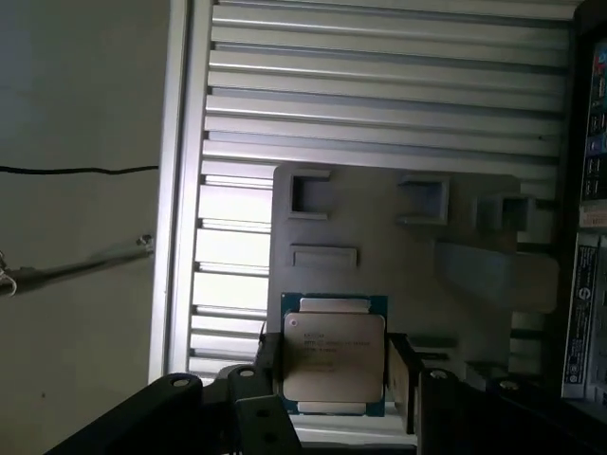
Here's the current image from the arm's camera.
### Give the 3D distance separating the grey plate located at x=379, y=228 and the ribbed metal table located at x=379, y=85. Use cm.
12.7 cm

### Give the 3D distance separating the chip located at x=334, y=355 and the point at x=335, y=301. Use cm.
2.2 cm

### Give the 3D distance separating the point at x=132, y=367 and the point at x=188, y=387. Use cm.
130.0 cm

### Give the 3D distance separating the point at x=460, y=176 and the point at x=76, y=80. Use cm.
128.7 cm

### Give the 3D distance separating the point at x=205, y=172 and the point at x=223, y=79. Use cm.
8.5 cm

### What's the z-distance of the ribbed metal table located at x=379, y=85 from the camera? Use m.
0.331 m

